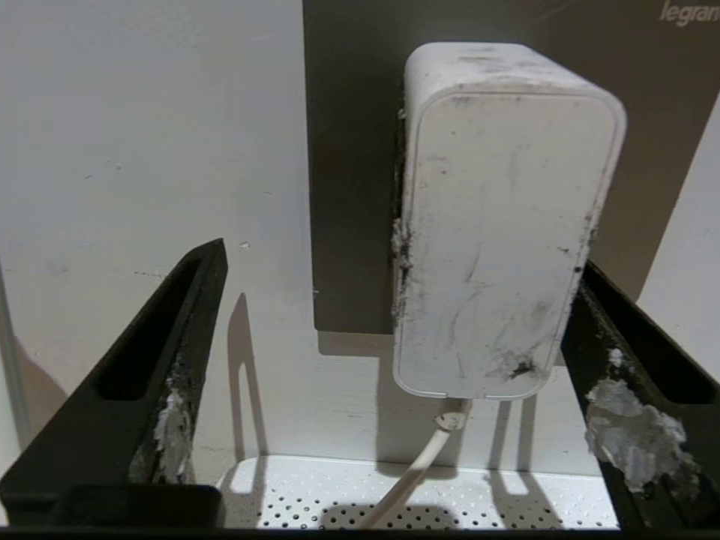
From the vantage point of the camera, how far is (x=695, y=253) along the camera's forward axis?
17.2cm

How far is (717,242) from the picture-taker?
169 millimetres

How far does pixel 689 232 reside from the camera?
0.167 metres

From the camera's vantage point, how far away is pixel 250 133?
135 millimetres

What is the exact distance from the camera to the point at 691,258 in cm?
17.3

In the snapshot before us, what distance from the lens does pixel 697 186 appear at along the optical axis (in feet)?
0.513

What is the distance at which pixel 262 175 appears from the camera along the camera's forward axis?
5.53 inches

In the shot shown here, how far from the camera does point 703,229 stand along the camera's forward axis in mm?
166
